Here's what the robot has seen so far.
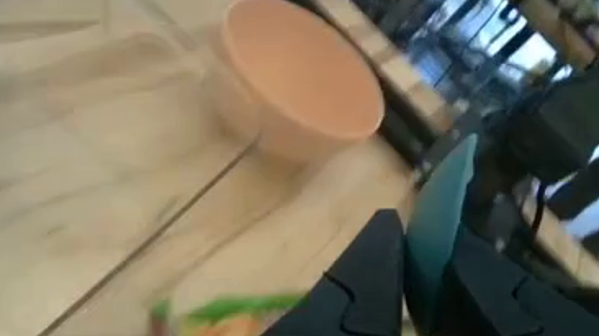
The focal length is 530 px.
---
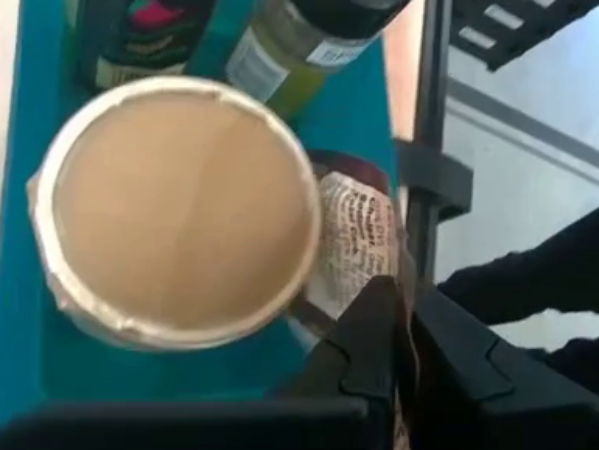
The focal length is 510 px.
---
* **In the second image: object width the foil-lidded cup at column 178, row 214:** 0.057 metres
